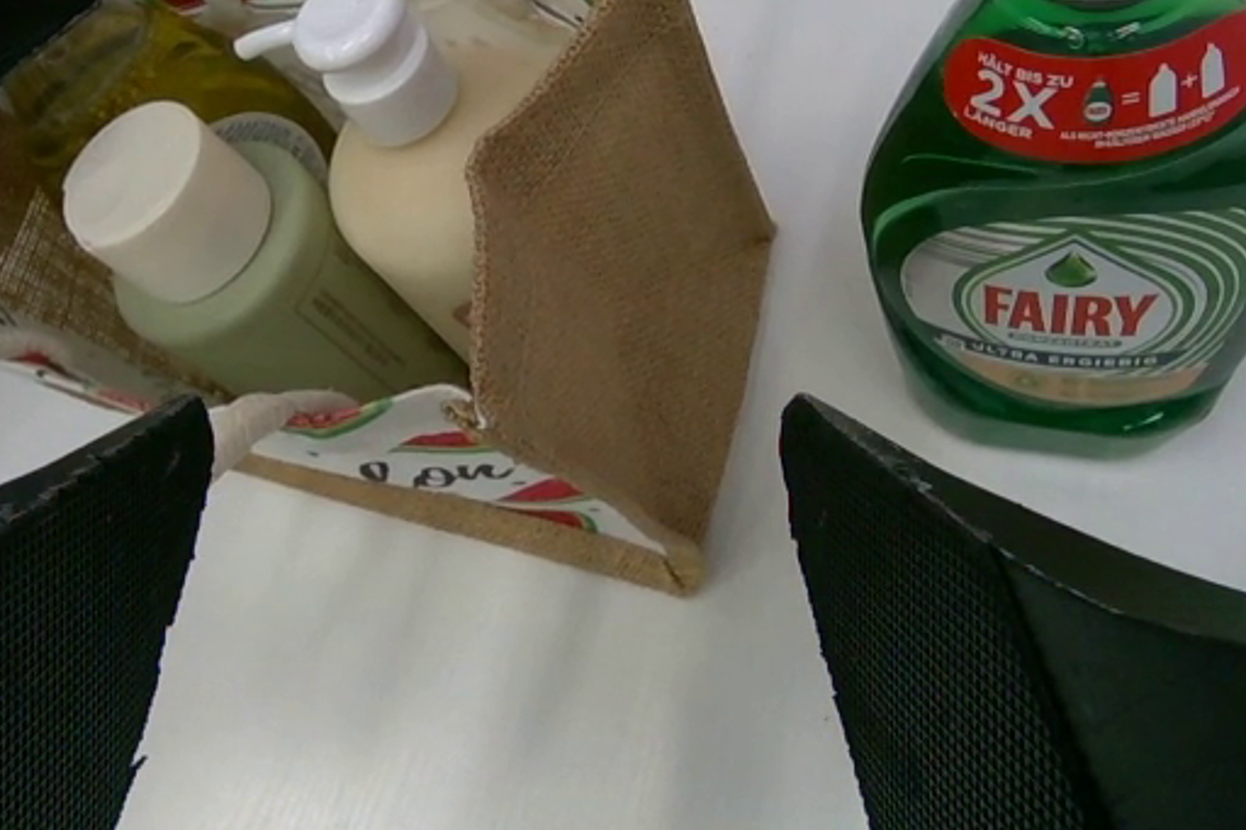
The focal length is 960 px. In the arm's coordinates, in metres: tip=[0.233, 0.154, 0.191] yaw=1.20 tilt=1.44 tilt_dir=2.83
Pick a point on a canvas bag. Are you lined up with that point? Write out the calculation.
Canvas bag: pixel (621, 212)
Spot straight below the gripper: (707, 637)
Offset right in the image ≈ 0.004 m
Offset up in the image ≈ 0.096 m
Image right, in the arm's axes = (cos(yaw), sin(yaw)) = (cos(1.20), sin(1.20)) = (0.362, 0.932)
Image up, in the arm's axes = (-sin(yaw), cos(yaw)) = (-0.932, 0.362)
Move = offset right * image right + offset up * image up = 0.004 * (0.362, 0.932) + 0.096 * (-0.932, 0.362) = (-0.088, 0.038) m
New position = tip + move = (0.233, 0.154) + (-0.088, 0.038) = (0.145, 0.192) m
Length of the move = sqrt((-0.088)^2 + 0.038^2) = 0.096 m
Lined up (within 0.02 m)? 0.096 >= 0.02, so no
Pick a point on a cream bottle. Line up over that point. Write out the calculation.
Cream bottle: pixel (227, 254)
Spot straight below the gripper: (707, 637)
Offset right in the image ≈ -0.100 m
Offset up in the image ≈ 0.082 m
Image right, in the arm's axes = (cos(yaw), sin(yaw)) = (cos(1.20), sin(1.20)) = (0.362, 0.932)
Image up, in the arm's axes = (-sin(yaw), cos(yaw)) = (-0.932, 0.362)
Move = offset right * image right + offset up * image up = -0.100 * (0.362, 0.932) + 0.082 * (-0.932, 0.362) = (-0.113, -0.064) m
New position = tip + move = (0.233, 0.154) + (-0.113, -0.064) = (0.120, 0.090) m
Length of the move = sqrt((-0.113)^2 + (-0.064)^2) = 0.130 m
Lined up before moving (within 0.02 m)? 0.130 >= 0.02, so no
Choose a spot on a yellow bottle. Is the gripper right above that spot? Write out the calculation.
Yellow bottle: pixel (130, 54)
Spot straight below the gripper: (707, 637)
Offset right in the image ≈ -0.137 m
Offset up in the image ≈ 0.154 m
Image right, in the arm's axes = (cos(yaw), sin(yaw)) = (cos(1.20), sin(1.20)) = (0.362, 0.932)
Image up, in the arm's axes = (-sin(yaw), cos(yaw)) = (-0.932, 0.362)
Move = offset right * image right + offset up * image up = -0.137 * (0.362, 0.932) + 0.154 * (-0.932, 0.362) = (-0.193, -0.072) m
New position = tip + move = (0.233, 0.154) + (-0.193, -0.072) = (0.040, 0.082) m
Length of the move = sqrt((-0.193)^2 + (-0.072)^2) = 0.206 m
Lined up (within 0.02 m)? 0.206 >= 0.02, so no
